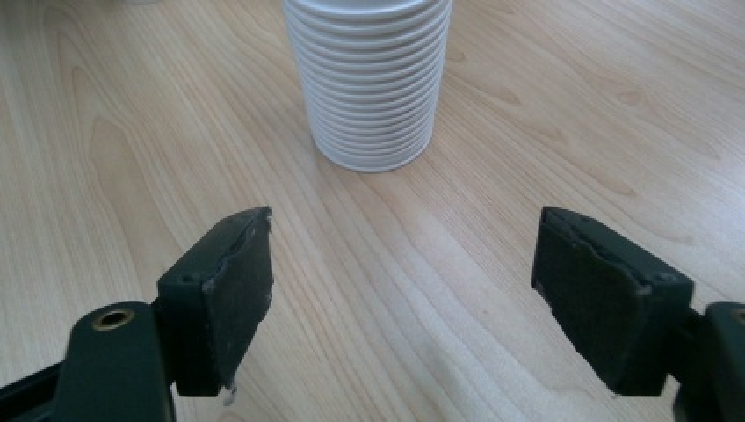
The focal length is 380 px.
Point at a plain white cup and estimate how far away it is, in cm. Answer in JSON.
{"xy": [368, 43], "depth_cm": 14.5}
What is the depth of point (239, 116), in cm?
23.9
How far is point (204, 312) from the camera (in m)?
0.07
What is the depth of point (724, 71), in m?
0.24
